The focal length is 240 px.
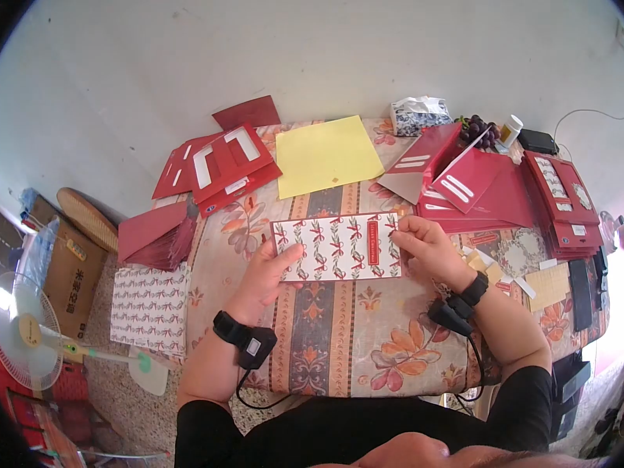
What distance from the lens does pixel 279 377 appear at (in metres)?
0.325

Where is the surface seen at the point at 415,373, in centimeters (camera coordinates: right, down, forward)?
(15.1, 21.0, 29.2)

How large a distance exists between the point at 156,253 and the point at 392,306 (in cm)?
41.6

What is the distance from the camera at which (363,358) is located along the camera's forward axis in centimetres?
31.6

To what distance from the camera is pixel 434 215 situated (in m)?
0.379

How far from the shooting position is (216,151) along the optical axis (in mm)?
545

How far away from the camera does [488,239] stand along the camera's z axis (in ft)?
1.141

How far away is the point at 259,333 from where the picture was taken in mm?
302

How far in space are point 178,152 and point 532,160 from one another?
92.3 centimetres

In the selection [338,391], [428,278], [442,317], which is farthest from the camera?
[428,278]

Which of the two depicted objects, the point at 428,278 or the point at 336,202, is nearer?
the point at 428,278

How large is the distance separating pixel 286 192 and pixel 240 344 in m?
0.294

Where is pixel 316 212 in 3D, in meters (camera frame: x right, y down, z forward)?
(0.008, -0.039, 0.436)

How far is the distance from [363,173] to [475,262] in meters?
0.269

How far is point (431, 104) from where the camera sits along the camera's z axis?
44.1 centimetres

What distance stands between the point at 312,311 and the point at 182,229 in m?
0.278

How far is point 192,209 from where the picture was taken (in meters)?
0.505

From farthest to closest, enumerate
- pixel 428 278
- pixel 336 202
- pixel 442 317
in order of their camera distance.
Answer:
pixel 336 202, pixel 428 278, pixel 442 317

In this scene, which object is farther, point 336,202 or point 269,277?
point 336,202

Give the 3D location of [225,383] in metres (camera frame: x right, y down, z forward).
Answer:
(-0.131, 0.224, 0.293)

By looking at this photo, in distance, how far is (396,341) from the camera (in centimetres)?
31.7

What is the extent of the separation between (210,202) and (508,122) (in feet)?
2.389

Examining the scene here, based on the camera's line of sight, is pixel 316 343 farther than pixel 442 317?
Yes
